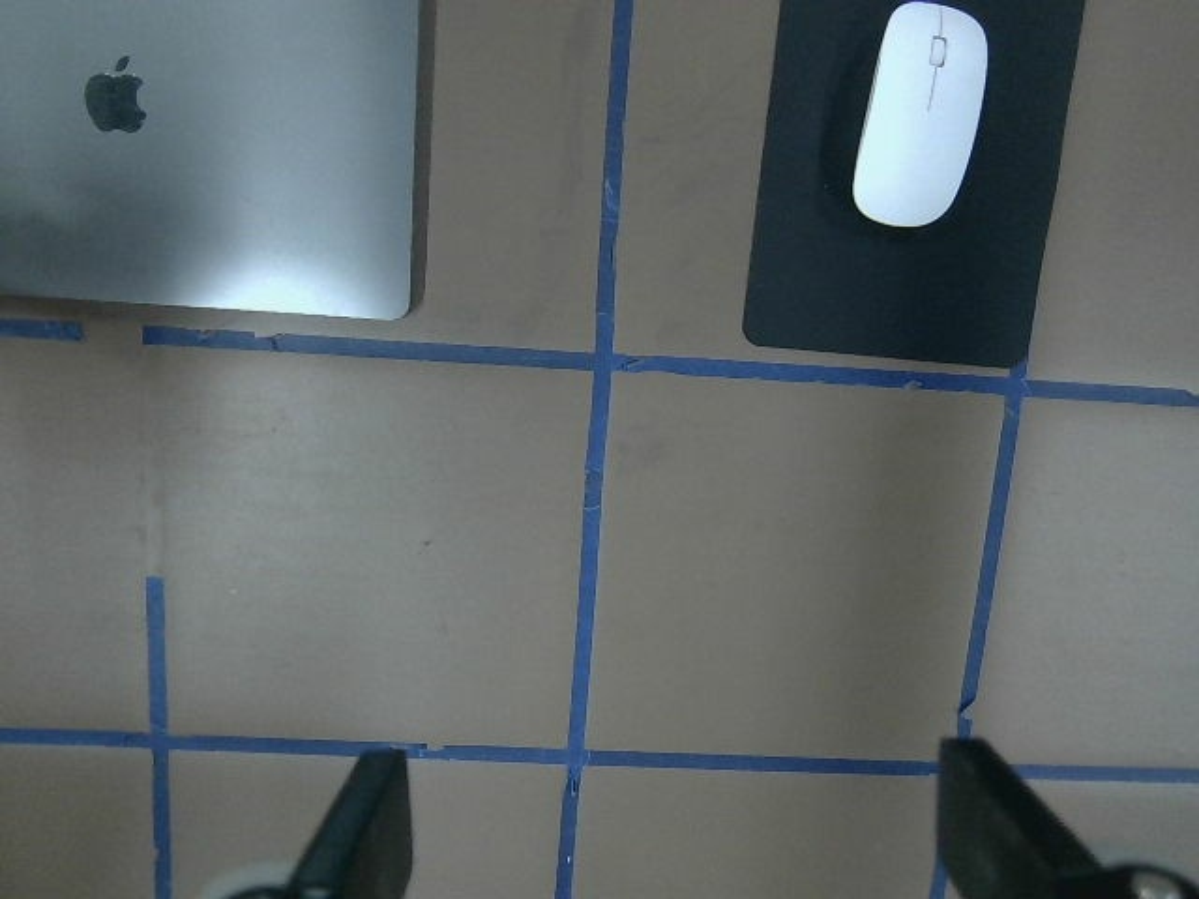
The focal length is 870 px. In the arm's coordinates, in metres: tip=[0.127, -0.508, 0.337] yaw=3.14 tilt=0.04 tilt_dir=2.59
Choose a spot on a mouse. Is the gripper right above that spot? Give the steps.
Mouse: pixel (930, 70)
Where the gripper would land: (606, 483)
Error right in the picture ≈ 0.168 m
Error up in the picture ≈ 0.216 m
Picture right, in the arm's axes = (cos(yaw), sin(yaw)) = (cos(3.14), sin(3.14)) = (-1.000, 0.002)
Picture up, in the arm's axes = (-sin(yaw), cos(yaw)) = (-0.002, -1.000)
Move = error right × picture right + error up × picture up = 0.168 × (-1.000, 0.002) + 0.216 × (-0.002, -1.000) = (-0.168, -0.216) m
Target = tip + move = (0.127, -0.508) + (-0.168, -0.216) = (-0.041, -0.724) m
Length of the move = √((-0.168)² + (-0.216)²) = 0.274 m
Lined up (within 0.02 m)? 0.274 ≥ 0.02, so no
